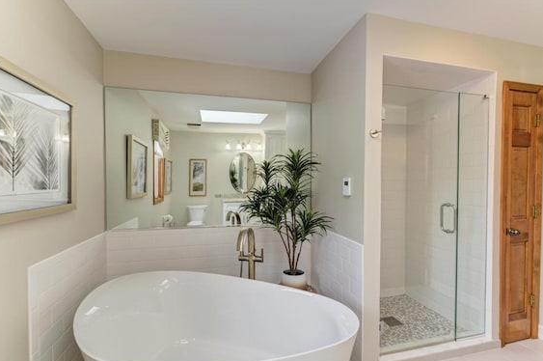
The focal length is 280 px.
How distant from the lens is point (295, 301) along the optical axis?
1786 mm

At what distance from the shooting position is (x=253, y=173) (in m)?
2.62

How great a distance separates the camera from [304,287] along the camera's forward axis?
7.42 ft

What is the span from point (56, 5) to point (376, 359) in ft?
9.69

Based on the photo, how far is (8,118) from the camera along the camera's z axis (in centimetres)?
118

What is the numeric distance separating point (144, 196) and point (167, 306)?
0.98 metres

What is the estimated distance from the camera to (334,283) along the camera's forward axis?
2.23 m

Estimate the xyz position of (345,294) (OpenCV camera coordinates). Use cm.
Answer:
(56, 86, 205)

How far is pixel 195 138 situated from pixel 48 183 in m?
1.27

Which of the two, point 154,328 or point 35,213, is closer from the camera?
point 35,213

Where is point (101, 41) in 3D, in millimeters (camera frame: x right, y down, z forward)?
(-1307, -1071, 2153)

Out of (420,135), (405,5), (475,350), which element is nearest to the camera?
(405,5)

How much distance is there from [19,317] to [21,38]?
50.5 inches

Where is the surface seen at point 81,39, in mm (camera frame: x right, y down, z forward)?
(-1284, -954, 1891)

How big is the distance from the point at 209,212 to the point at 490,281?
2.38 m

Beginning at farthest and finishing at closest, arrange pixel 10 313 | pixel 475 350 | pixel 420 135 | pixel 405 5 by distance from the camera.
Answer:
pixel 420 135, pixel 475 350, pixel 405 5, pixel 10 313

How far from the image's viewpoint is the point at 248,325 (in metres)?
1.92

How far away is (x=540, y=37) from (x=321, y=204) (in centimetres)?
209

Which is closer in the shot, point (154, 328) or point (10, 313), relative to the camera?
point (10, 313)

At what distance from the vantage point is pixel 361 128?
186 cm

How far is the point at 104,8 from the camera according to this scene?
69.1 inches

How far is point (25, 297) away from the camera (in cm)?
129

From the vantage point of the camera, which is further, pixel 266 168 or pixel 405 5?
pixel 266 168
